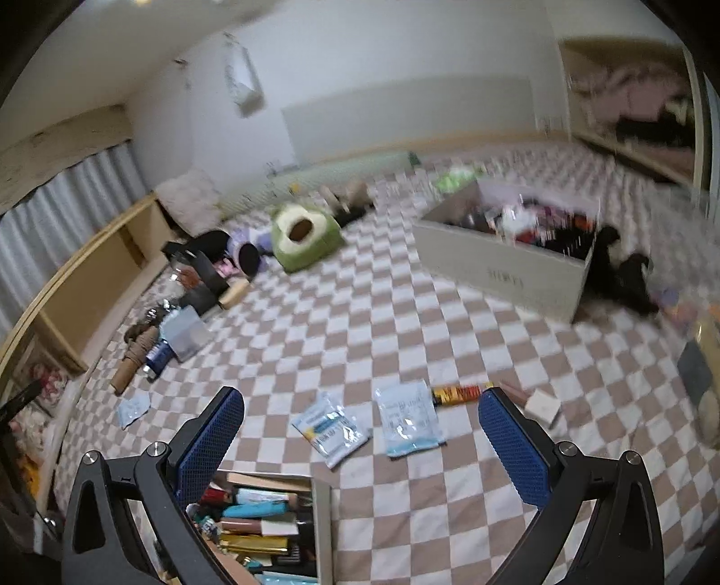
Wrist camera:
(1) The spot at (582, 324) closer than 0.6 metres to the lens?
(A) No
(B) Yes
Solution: B
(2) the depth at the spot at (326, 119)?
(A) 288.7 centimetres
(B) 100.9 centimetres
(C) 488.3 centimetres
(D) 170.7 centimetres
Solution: B
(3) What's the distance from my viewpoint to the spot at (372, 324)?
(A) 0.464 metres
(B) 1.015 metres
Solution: A
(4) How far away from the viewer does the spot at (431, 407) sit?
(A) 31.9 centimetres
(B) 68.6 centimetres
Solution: A
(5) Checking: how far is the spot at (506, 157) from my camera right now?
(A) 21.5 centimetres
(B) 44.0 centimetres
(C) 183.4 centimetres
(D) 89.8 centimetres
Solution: D
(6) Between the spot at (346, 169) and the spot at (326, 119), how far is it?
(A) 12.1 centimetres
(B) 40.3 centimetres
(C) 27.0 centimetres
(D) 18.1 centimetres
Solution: C
